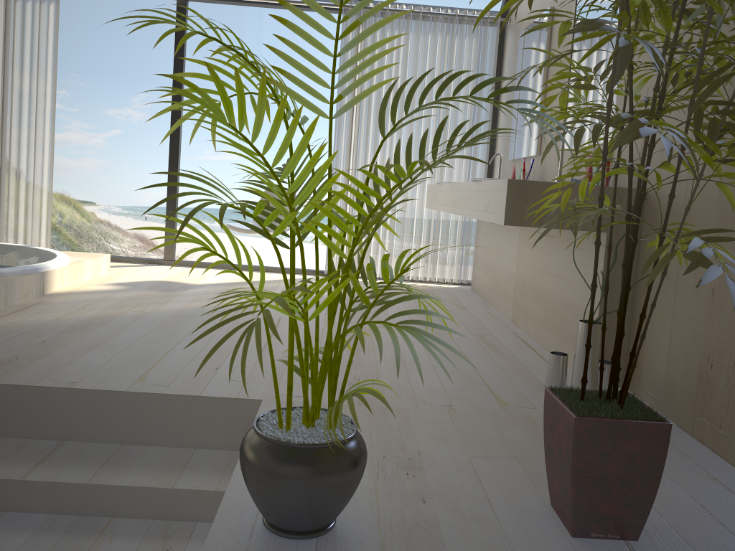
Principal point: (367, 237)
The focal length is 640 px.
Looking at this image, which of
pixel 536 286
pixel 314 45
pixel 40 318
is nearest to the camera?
pixel 314 45

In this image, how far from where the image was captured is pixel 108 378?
7.00 ft

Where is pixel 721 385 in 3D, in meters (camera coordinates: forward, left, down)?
(1.86, -1.04, 0.43)

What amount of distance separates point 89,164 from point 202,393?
1316 cm

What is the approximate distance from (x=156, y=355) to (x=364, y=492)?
50.5 inches

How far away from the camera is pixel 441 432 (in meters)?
1.87

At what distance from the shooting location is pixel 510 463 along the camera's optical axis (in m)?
1.68

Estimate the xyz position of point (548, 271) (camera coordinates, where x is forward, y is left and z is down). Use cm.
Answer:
(307, -88, 17)

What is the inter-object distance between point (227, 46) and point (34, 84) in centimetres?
430

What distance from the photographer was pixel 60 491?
5.75ft

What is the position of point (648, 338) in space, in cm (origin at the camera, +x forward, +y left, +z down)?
(232, -102, 37)

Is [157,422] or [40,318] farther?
[40,318]

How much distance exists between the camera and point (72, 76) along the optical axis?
13443 millimetres

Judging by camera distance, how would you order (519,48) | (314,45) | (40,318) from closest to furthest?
(314,45), (40,318), (519,48)

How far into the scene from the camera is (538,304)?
319cm

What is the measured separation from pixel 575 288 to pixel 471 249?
226 centimetres

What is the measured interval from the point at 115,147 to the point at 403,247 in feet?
36.3

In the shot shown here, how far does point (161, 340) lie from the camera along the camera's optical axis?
8.79 feet

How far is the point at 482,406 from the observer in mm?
2126

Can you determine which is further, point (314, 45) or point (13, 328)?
point (13, 328)

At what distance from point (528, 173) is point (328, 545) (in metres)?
2.86

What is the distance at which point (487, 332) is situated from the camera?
333 centimetres

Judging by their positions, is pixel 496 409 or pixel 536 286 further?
pixel 536 286
